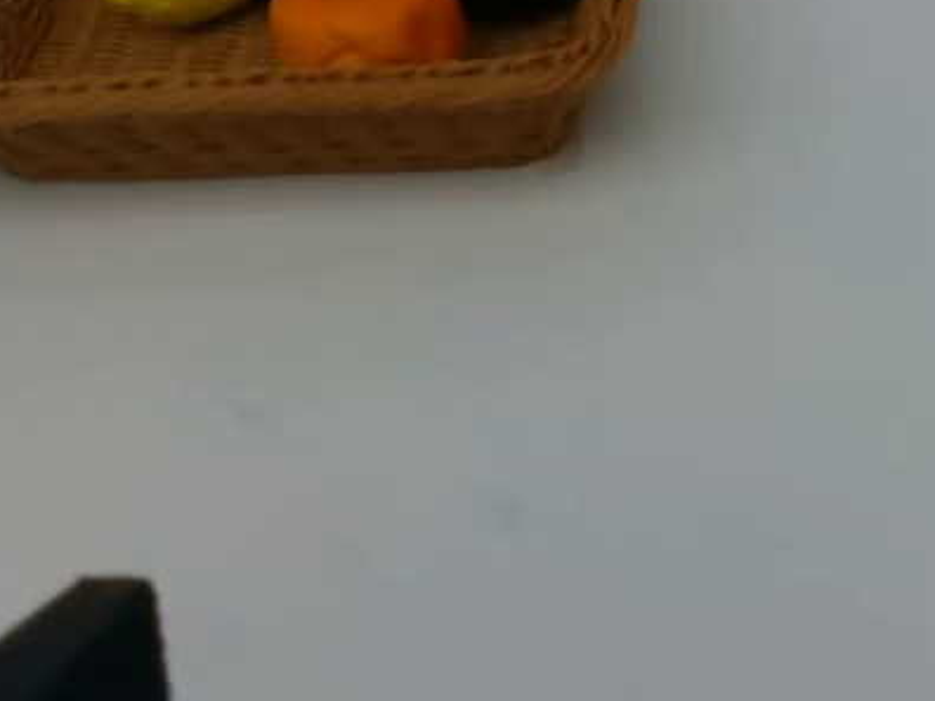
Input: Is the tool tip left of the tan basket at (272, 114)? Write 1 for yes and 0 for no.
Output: 0
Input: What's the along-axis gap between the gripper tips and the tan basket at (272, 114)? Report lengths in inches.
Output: 15.1 in more.
